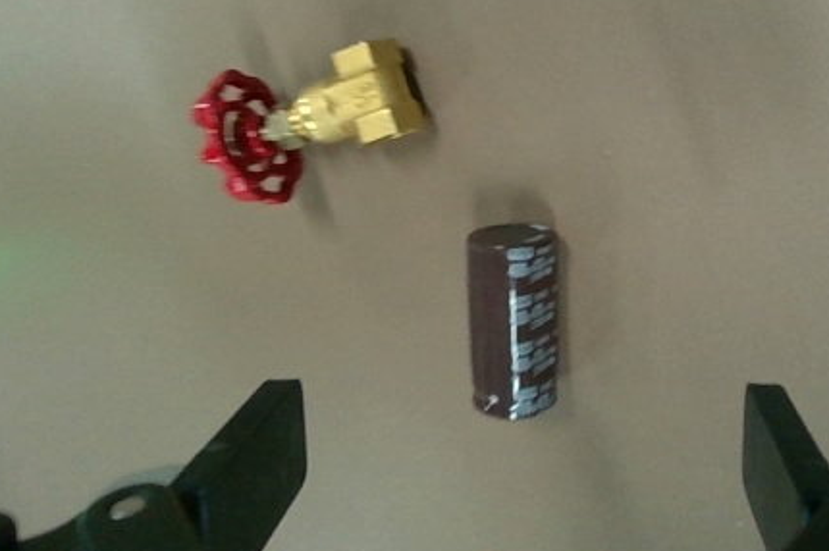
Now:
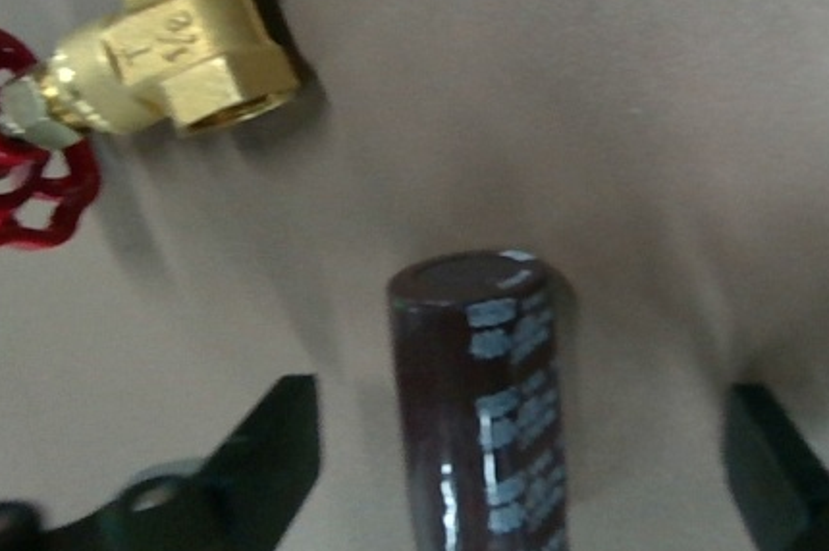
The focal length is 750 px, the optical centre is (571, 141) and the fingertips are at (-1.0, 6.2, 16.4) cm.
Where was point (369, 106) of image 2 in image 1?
[461, 136]
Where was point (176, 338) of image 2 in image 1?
[337, 261]
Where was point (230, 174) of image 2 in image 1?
[378, 168]
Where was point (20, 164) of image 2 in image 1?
[269, 156]
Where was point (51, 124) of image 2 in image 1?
[293, 136]
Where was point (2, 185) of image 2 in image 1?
[258, 167]
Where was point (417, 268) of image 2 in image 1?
[483, 229]
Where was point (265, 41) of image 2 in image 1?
[409, 98]
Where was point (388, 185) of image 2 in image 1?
[469, 181]
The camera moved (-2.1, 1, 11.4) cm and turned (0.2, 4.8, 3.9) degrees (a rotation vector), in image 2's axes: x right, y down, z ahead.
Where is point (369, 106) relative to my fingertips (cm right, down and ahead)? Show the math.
Match in image 1: (461, 136)
Lens distortion: small
Corrected for the turn = (461, 136) rotated by (-0.2, -4.8, -3.9) degrees = (396, 148)
Parallax in y = 148 − 106 = 42 px
Pixels from centre = 148 − 141 = 7 px
Depth = (focal length × move down − pixels from centre × move ahead) / parallax = (750 × 1 − 7 × 11.4) / 42 = (750 − 79.8) / 42 = 670.2 / 42 = 16.0 cm
Right of the camera = (x − centre x) × depth / focal length = (369 − 571) × 16.0 / 750 = -4.3 cm
Down from the camera = (y − centre y) × depth / focal length = (106 − 141) × 16.0 / 750 = -0.7 cm
From the fingertips = (right, down, depth) − fingertips = (-4.3, -0.7, 16.0) − (-1.0, 6.2, 16.4) = (-3.3, -6.9, -0.4) cm
If I closed now, would that point be between the fingertips? no
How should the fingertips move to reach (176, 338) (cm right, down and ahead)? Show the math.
Match in image 1: (337, 261)
Lens distortion: small
Corrected for the turn = (337, 261) rotated by (-0.2, -4.8, -3.9) degrees = (275, 286)
Parallax in x = 275 − 176 = 99 px
Pixels from centre = 275 − 571 = -296 px
Depth = (focal length × move right − pixels from centre × move ahead) / parallax = (750 × (-2.1) − (-296) × 11.4) / 99 = (-1575 − (-3374.4)) / 99 = 1799.4 / 99 = 18.2 cm
Right of the camera = (x − centre x) × depth / focal length = (176 − 571) × 18.2 / 750 = -9.6 cm
Down from the camera = (y − centre y) × depth / focal length = (338 − 141) × 18.2 / 750 = 4.8 cm
From the fingertips = (right, down, depth) − fingertips = (-9.6, 4.8, 18.2) − (-1.0, 6.2, 16.4) = (-8.6, -1.4, 1.8) cm
If I closed now, would that point be between the fingertips? no
